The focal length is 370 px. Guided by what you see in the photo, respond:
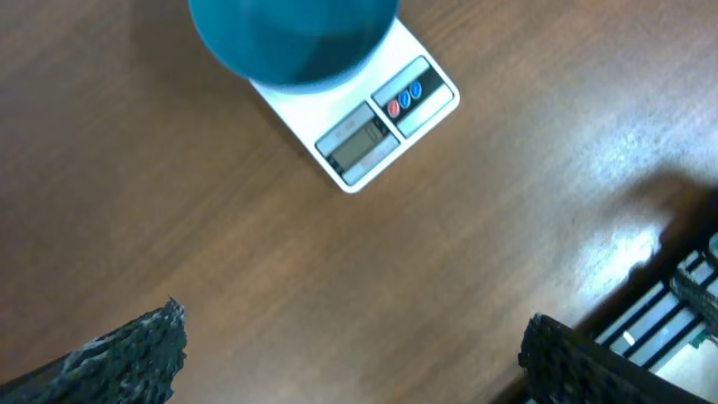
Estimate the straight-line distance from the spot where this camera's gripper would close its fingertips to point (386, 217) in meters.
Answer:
0.280

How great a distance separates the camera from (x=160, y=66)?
385 millimetres

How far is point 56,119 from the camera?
0.382 m

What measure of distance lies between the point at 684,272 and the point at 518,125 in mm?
211

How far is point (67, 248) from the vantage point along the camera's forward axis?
1.225 ft

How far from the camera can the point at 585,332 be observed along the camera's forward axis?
1.204 ft

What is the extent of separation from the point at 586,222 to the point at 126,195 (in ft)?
1.567

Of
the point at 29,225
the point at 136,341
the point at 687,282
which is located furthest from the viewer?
the point at 29,225

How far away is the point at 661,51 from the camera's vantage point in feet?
1.260

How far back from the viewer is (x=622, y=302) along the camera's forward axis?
366 millimetres

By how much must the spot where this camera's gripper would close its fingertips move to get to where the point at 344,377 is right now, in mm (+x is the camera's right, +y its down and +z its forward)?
(-14, 142, 268)

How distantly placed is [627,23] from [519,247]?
26.9 centimetres

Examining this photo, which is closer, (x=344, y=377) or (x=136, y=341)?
(x=136, y=341)

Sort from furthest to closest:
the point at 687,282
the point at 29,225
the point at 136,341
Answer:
the point at 29,225
the point at 687,282
the point at 136,341

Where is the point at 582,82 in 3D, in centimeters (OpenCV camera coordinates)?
(23.6, -12.7, 38.2)

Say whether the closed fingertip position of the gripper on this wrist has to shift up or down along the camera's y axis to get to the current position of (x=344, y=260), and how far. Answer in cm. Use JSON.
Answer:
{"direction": "down", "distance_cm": 2.5}

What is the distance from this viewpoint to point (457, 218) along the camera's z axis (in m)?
0.373

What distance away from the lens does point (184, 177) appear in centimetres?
37.7

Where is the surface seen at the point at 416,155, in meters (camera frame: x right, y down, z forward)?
(0.059, -0.049, 0.377)

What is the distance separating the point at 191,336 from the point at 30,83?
31.8 centimetres

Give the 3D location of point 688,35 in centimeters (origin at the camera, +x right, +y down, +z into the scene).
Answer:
(35.0, -17.8, 38.5)

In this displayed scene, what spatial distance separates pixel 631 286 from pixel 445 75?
0.942 ft

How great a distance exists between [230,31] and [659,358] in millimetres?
504

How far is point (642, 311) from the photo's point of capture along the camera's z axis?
35.0 cm

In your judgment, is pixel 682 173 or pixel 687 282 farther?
pixel 682 173

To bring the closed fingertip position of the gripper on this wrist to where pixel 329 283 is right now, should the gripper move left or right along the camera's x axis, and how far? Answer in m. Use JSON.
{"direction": "left", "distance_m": 0.030}

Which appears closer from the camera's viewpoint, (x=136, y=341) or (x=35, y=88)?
(x=136, y=341)
